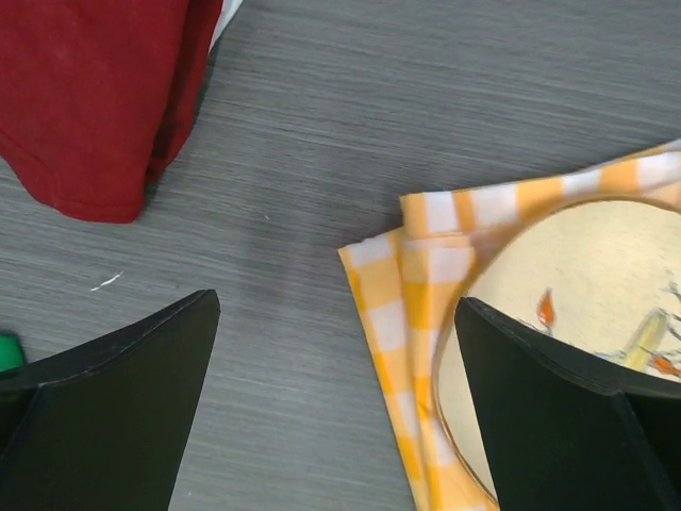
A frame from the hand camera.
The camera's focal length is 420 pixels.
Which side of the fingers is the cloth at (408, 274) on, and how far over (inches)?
Should be 1.6 inches to the right.
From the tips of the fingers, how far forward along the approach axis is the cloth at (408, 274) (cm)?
The cloth at (408, 274) is 6.2 centimetres ahead.
